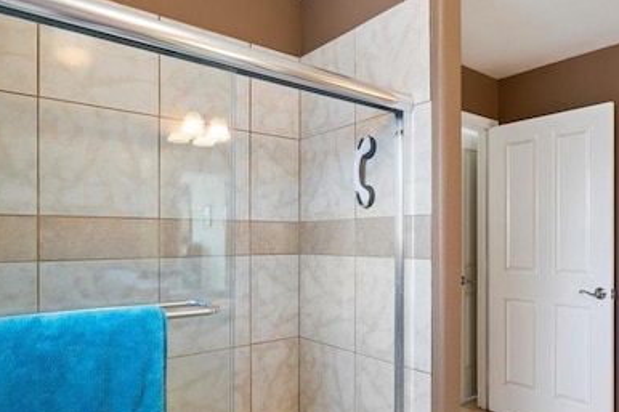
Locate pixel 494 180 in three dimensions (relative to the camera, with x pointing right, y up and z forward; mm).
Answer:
(1279, 170, 3044)

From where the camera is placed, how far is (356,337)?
1818mm

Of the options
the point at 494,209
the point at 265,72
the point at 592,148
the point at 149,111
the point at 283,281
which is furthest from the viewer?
the point at 494,209

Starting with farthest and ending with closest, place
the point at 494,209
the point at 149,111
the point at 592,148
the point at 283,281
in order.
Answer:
the point at 494,209 > the point at 592,148 > the point at 283,281 > the point at 149,111

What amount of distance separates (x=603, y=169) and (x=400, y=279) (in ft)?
5.49

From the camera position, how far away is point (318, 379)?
2.02 m

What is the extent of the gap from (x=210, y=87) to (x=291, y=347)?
4.02 ft

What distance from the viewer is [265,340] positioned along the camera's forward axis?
2.05 meters

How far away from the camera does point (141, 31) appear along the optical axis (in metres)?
1.17

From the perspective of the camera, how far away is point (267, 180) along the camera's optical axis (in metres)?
2.11

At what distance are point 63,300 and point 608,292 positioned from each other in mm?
2630

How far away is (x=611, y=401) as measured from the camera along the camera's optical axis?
2364 millimetres

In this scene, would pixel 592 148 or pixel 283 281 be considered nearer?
pixel 283 281

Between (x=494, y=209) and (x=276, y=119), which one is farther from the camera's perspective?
(x=494, y=209)

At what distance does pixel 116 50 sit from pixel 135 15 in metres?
0.39

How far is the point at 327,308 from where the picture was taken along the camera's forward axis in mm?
1992

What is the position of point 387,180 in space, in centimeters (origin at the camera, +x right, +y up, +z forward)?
(30, 9, 171)

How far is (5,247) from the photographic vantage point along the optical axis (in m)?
1.44

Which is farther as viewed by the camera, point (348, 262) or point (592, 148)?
point (592, 148)

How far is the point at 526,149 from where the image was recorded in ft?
9.43

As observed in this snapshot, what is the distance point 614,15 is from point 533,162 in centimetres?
89

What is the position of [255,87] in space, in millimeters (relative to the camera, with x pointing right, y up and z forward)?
(-233, 527, 2103)

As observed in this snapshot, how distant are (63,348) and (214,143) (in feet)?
2.72
